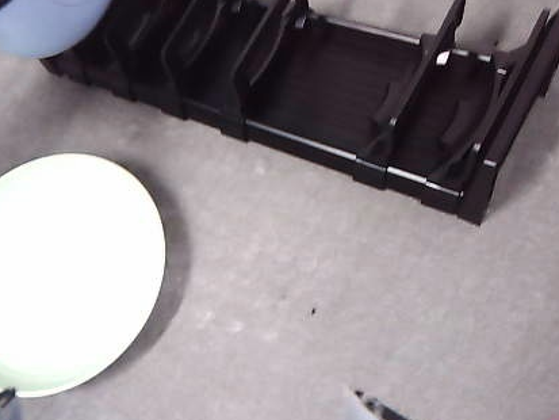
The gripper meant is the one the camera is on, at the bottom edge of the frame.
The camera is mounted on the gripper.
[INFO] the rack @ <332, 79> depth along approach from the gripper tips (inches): 14.9
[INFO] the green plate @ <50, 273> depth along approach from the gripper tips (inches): 14.0
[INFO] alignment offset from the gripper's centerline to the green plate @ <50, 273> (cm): 11.6 left and 9.8 down
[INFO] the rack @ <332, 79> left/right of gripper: right
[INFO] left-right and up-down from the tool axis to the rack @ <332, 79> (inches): 4.2 right and 2.0 up
